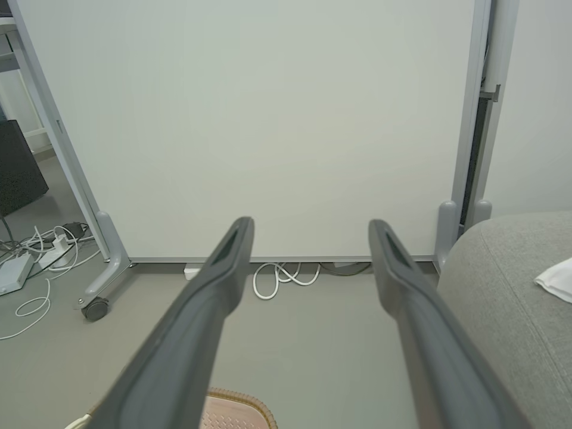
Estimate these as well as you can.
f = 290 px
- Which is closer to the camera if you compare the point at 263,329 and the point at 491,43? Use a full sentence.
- Comparing the point at 263,329 with the point at 491,43, the nearer to the camera is the point at 491,43.
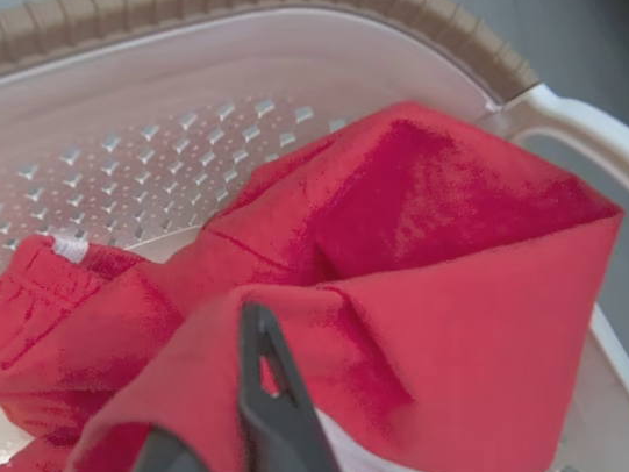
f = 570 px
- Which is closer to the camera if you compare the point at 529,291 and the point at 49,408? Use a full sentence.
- Comparing the point at 529,291 with the point at 49,408, the nearer to the camera is the point at 529,291.
